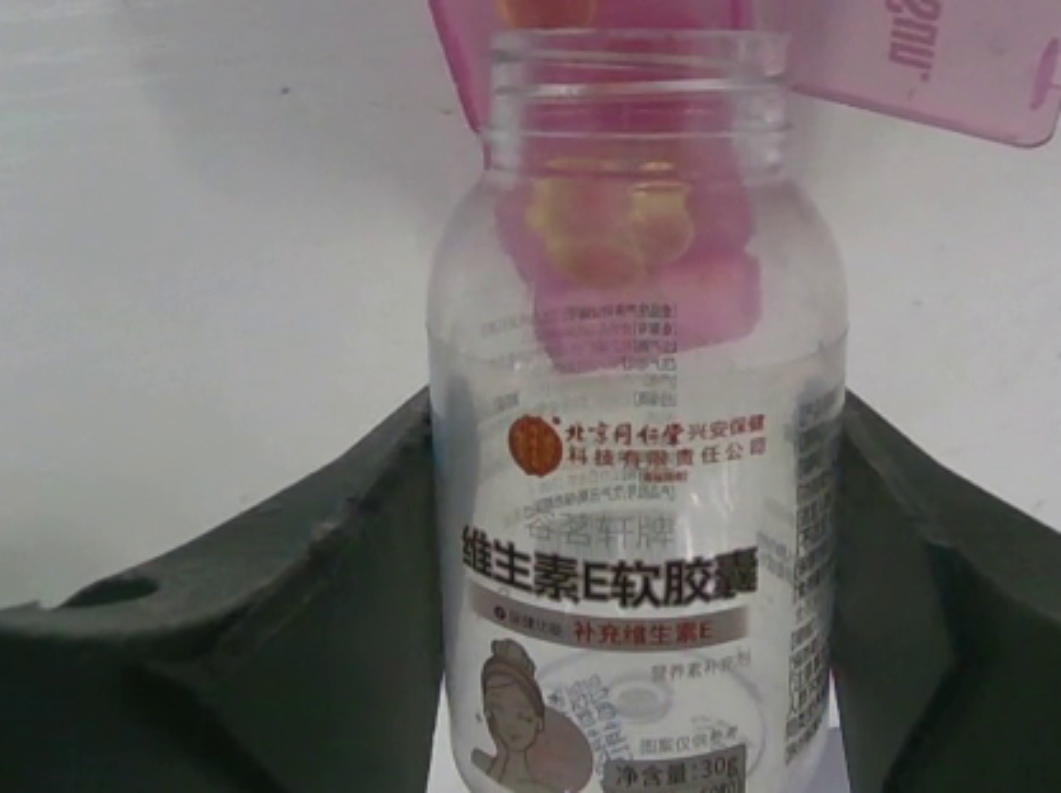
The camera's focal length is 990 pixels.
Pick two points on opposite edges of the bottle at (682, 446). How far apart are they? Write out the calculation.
Actual size ≈ 4.6 cm
Edge pixels: (436, 446), (835, 446)
Apparent size = 835 - 436 = 399 px
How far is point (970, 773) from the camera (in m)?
0.073
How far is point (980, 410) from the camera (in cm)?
26.6
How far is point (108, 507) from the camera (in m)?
0.222
